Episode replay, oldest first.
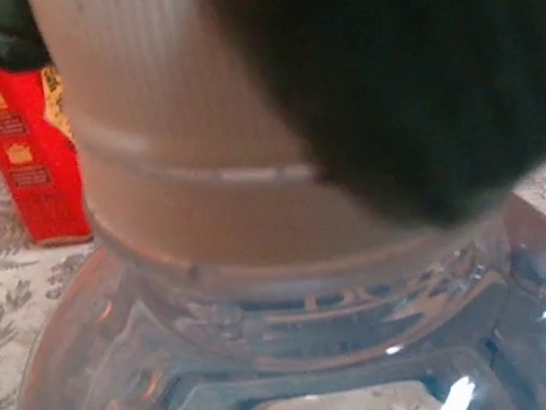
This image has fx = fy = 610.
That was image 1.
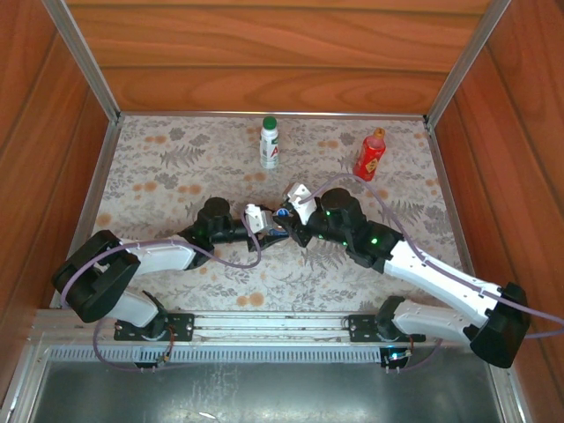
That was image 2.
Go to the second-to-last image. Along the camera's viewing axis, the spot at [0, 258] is 0.451 metres out.
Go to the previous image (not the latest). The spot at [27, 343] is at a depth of 0.370 metres.
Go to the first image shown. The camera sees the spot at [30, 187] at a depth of 0.420 metres.
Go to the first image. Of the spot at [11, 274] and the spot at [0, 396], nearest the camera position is the spot at [0, 396].
